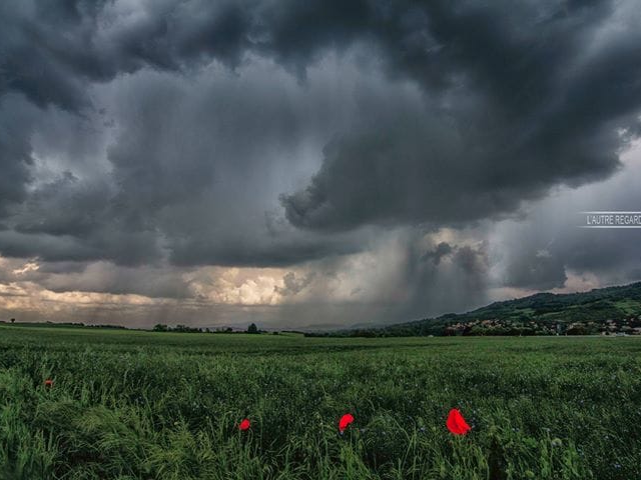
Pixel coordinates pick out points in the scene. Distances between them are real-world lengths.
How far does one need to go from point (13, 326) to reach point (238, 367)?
87955mm

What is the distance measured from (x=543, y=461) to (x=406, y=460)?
1.23 m

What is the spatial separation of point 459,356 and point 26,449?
15.6m

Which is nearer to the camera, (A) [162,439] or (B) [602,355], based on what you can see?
(A) [162,439]

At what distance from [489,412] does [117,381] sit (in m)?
6.17

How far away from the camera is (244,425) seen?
184 inches

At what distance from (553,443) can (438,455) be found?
1061 millimetres

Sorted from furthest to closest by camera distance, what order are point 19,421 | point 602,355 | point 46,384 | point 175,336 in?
point 175,336 > point 602,355 > point 46,384 > point 19,421

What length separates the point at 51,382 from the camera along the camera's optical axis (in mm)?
7406

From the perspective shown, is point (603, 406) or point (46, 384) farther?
point (46, 384)

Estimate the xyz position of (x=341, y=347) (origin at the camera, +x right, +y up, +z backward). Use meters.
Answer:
(1.73, -8.96, -34.94)

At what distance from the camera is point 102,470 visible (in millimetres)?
4427

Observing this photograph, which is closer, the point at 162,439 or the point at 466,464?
the point at 466,464

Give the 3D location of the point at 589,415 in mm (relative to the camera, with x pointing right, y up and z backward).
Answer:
(3347, -2195, -5147)

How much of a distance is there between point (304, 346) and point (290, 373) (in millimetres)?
26099

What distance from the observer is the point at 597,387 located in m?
7.64

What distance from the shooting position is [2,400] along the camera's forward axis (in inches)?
269

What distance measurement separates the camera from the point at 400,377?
9.50 m

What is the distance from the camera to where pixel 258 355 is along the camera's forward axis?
22.2 metres

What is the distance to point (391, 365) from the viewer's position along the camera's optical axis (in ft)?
40.3

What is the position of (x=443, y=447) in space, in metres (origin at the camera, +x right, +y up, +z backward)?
(1.22, -2.07, -4.16)

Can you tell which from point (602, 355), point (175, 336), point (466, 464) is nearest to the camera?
point (466, 464)

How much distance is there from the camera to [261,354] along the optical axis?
23.9m
